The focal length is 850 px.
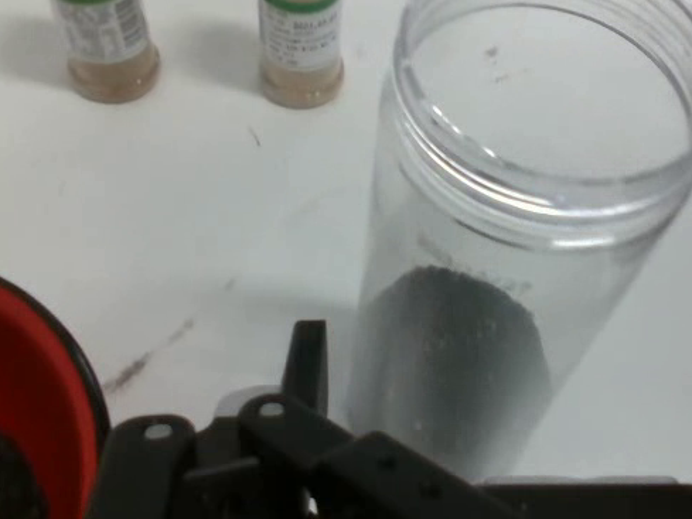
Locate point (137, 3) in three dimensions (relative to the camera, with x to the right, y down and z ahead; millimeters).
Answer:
(-81, -101, 340)

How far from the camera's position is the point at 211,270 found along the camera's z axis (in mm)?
331

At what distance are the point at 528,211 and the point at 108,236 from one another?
0.23m

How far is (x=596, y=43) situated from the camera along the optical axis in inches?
6.67

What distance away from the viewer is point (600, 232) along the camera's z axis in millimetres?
153

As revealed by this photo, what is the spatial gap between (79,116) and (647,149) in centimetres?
26.7

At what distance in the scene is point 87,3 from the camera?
1.066ft

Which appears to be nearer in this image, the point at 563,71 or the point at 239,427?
the point at 239,427

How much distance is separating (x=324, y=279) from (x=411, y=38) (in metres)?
0.18

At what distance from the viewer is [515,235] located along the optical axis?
0.15 metres

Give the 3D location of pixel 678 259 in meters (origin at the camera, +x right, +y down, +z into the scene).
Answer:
(0.134, 0.000, 0.342)

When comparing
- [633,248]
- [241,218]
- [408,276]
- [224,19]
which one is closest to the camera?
[633,248]

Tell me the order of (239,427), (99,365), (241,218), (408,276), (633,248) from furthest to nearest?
(241,218)
(99,365)
(408,276)
(633,248)
(239,427)

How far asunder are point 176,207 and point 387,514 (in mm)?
255

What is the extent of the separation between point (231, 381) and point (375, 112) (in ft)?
0.45

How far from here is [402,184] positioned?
0.17m

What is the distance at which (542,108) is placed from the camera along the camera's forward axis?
17.0 cm

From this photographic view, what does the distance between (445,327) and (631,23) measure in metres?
0.07

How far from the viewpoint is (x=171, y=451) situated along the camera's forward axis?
12.5cm

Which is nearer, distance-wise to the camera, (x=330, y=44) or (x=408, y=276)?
(x=408, y=276)

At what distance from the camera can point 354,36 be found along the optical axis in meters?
0.40

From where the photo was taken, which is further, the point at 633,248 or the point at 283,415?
the point at 633,248

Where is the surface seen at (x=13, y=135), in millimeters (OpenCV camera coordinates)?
(-137, -51, 360)
